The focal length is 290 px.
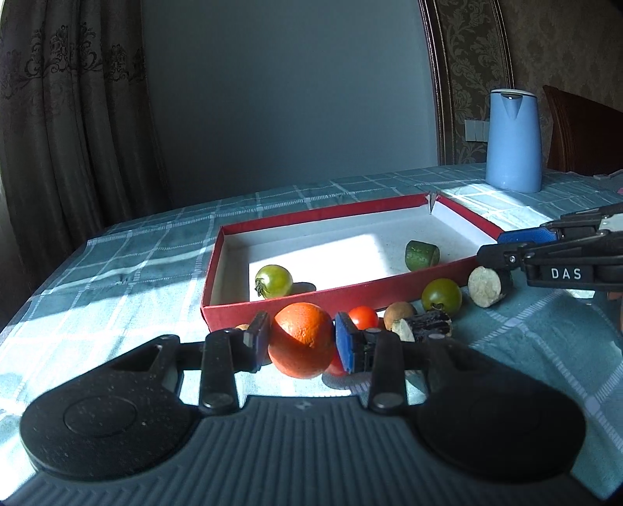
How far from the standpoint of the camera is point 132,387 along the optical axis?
0.188 feet

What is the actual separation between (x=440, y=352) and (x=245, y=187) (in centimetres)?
123.9

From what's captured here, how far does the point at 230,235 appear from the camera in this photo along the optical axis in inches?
14.82

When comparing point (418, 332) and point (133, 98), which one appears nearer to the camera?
point (418, 332)

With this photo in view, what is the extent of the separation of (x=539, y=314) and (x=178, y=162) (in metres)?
1.360

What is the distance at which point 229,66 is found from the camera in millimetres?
1028

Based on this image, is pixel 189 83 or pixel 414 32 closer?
pixel 414 32

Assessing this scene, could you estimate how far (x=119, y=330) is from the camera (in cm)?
23.9

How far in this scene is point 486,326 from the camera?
19.2 centimetres

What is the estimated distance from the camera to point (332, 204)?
520mm

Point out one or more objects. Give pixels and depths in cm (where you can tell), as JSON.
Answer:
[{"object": "red tray", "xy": [253, 313]}, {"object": "orange", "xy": [302, 339], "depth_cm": 13.7}]

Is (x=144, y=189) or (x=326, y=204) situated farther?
(x=144, y=189)

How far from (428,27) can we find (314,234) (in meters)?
1.035

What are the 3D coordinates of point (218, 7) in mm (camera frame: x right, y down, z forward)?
(-373, -1048, 908)

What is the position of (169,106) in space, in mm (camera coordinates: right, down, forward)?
(-604, -633, 1102)

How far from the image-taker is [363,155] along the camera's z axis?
1.149 meters

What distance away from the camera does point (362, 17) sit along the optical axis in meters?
0.899

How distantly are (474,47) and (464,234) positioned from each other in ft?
3.402
